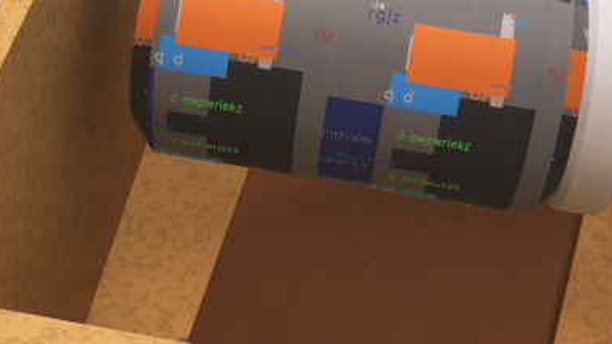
**I'd like to know the distance between the point at <346, 297> and the jar at <386, 67>.**
About 3 inches.

**closest to cam between the point at <477, 137> and the point at <149, 195>?**
The point at <477, 137>.

**In this picture, how far from the camera is the point at <251, 99>?**
About 13 inches.

**Where along the depth axis is the jar at <386, 67>, counting from the camera?**
About 12 inches.

**Which is nearer to the camera, would you say: the point at <117, 317> or the point at <231, 72>?**
The point at <231, 72>.

**Depth reading at the point at <54, 297>?**
About 15 inches.

**How much distance separates the camera from the point at <346, 297>?**
About 15 inches.

**Distance from the point at <251, 99> to the point at <54, 297>?**
About 4 inches.

